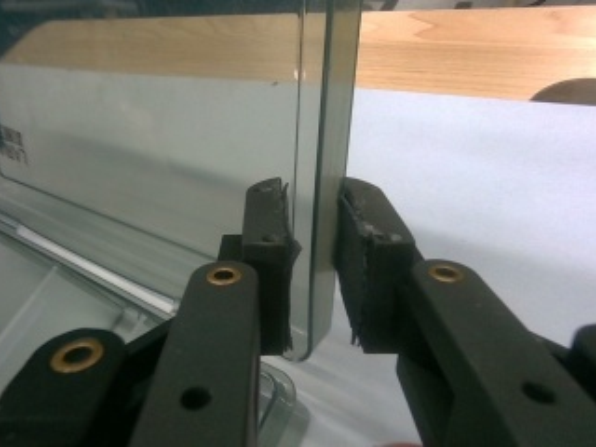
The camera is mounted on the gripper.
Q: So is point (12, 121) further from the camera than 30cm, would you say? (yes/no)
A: no
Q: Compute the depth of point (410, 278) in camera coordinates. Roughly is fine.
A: 8cm
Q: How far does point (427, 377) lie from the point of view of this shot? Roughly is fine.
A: 7cm
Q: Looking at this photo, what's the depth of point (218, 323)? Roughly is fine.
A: 6cm
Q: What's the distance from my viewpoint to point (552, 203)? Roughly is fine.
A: 15cm
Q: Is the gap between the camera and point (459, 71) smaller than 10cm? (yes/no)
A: no
